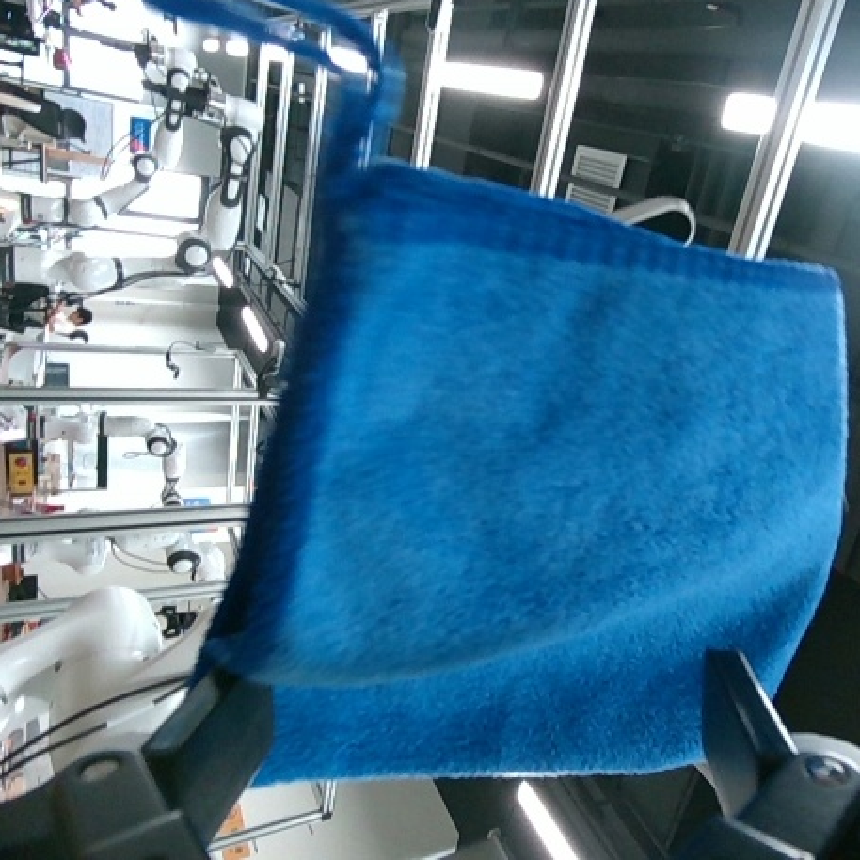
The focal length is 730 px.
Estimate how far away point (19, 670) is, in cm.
73.4
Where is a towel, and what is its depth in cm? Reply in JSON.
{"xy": [556, 450], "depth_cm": 14.1}
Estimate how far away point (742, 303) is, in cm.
15.3
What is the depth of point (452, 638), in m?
0.14
